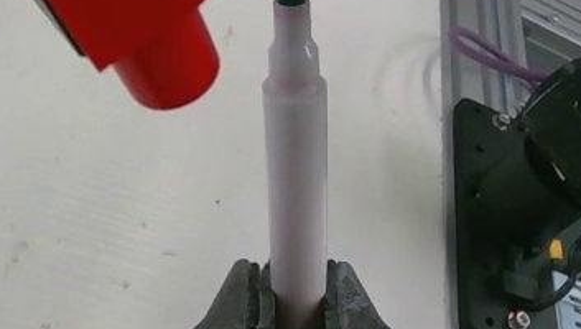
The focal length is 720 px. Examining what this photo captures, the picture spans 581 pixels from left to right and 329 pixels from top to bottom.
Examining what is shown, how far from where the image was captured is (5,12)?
1.339 feet

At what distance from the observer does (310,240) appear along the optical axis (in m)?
0.11

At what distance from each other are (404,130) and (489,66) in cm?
13.9

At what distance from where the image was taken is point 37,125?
37.4 centimetres

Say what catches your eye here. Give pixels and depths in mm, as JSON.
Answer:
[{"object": "whitish-grey pen", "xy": [297, 188], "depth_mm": 100}]

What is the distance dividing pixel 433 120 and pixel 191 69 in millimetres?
440

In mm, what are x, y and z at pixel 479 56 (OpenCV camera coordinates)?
(155, -88, 585)

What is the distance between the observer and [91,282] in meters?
0.34

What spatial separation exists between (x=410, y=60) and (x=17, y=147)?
301mm

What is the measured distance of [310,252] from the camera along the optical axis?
0.11m

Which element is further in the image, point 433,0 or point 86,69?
point 433,0

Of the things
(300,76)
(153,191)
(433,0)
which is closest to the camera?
(300,76)

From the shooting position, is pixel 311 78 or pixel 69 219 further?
pixel 69 219

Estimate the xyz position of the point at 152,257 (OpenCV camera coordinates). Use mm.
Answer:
(-69, 47, 359)

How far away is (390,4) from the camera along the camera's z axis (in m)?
0.57

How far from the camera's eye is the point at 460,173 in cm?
48.6

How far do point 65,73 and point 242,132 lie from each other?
0.11 m

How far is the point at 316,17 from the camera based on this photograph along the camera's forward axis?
525mm
